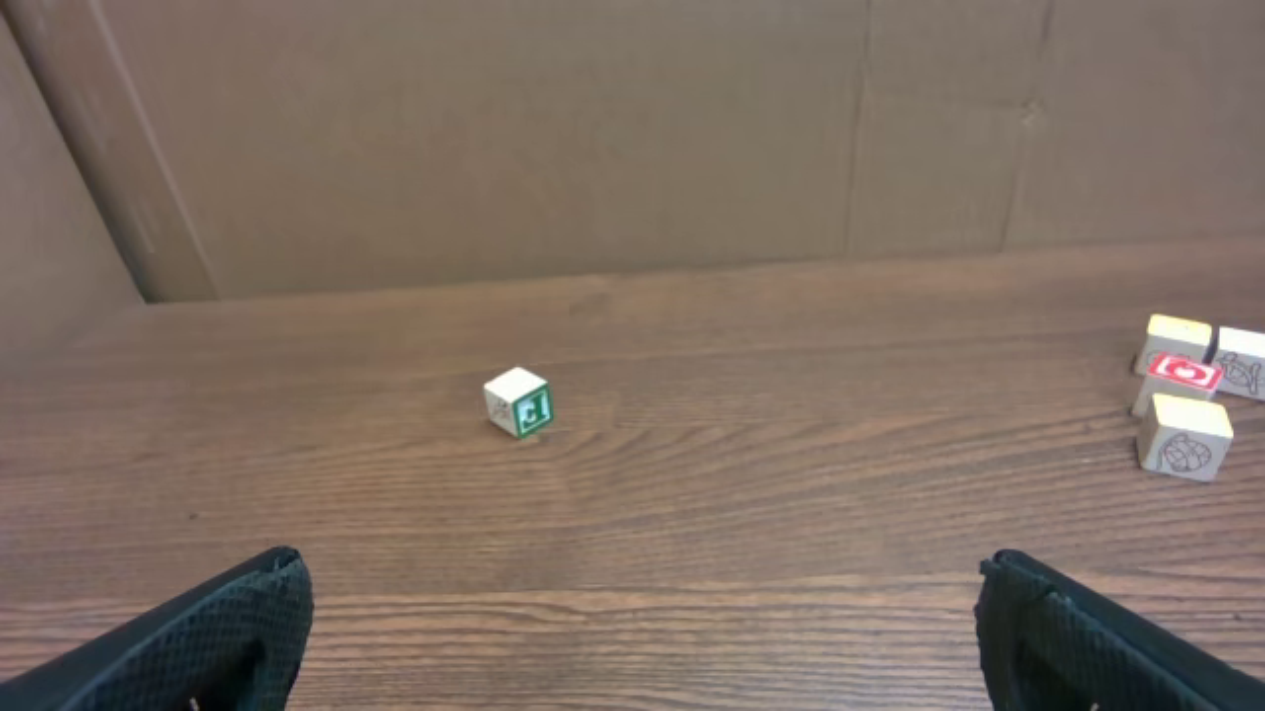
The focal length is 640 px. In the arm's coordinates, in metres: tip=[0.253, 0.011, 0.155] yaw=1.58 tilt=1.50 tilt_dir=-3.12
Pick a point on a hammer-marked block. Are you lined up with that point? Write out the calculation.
Hammer-marked block: at (1188, 433)
Spot straight below the gripper: below the image
Offset right in the image ≈ 0.266 m
Offset up in the image ≈ 0.190 m
Image right, in the arm's axes = (cos(yaw), sin(yaw)) = (cos(1.58), sin(1.58)) = (-0.009, 1.000)
Image up, in the arm's axes = (-sin(yaw), cos(yaw)) = (-1.000, -0.009)
Move = offset right × image right + offset up × image up = 0.266 × (-0.009, 1.000) + 0.190 × (-1.000, -0.009) = (-0.192, 0.264) m
New position = tip + move = (0.253, 0.011) + (-0.192, 0.264) = (0.061, 0.275) m
Distance to move = √((-0.192)² + 0.264²) = 0.326 m
Lined up (within 0.02 m)? 0.326 ≥ 0.02, so no
